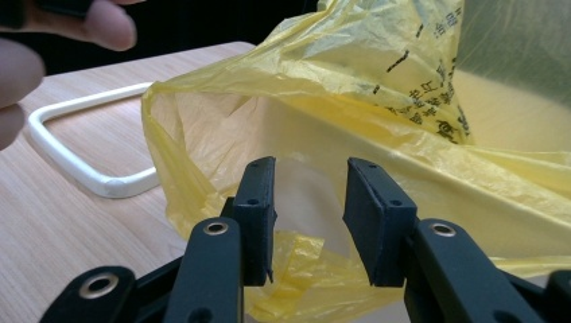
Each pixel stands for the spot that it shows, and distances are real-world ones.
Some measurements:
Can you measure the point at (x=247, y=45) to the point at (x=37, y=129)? 447 mm
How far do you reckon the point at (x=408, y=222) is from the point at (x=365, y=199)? 15 mm
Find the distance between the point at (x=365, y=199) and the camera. 87 mm
